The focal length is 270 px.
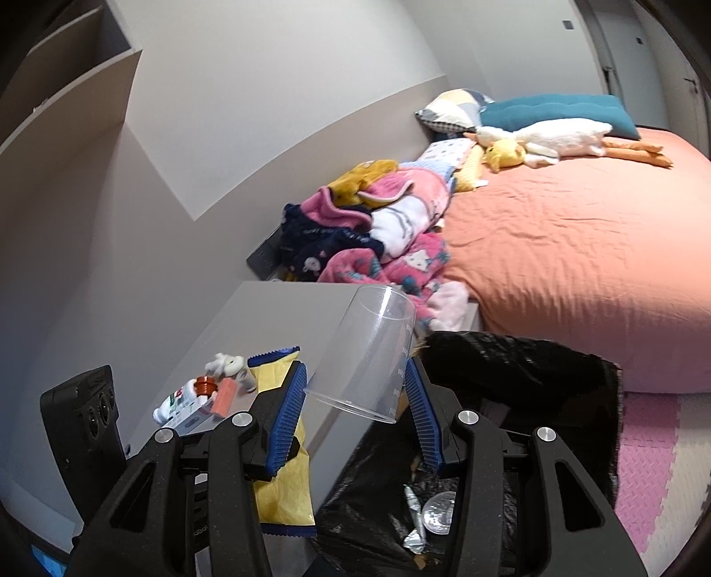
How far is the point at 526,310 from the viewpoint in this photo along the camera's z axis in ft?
2.017

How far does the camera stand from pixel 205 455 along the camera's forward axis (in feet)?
0.203

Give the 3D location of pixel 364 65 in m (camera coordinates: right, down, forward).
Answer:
(0.044, -1.177, 1.002)

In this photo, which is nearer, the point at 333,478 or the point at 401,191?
the point at 333,478

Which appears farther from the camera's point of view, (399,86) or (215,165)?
(399,86)

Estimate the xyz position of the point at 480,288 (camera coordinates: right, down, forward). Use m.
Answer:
(0.336, -0.028, 0.684)

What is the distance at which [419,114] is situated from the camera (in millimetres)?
1365

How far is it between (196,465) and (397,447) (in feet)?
1.306

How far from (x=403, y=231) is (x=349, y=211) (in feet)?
0.663

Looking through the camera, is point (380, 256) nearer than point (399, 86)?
Yes

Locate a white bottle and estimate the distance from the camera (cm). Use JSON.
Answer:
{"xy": [177, 402], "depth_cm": 38.8}

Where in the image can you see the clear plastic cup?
(368, 354)

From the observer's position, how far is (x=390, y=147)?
3.879 feet

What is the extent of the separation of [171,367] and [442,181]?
105.5 cm

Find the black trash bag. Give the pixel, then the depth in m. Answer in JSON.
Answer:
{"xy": [511, 373], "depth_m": 0.340}

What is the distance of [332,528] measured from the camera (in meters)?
0.263

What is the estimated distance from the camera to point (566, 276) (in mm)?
555

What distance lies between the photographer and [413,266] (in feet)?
2.240

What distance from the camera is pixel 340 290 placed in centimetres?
44.7

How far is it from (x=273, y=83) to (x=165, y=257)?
2.185 ft
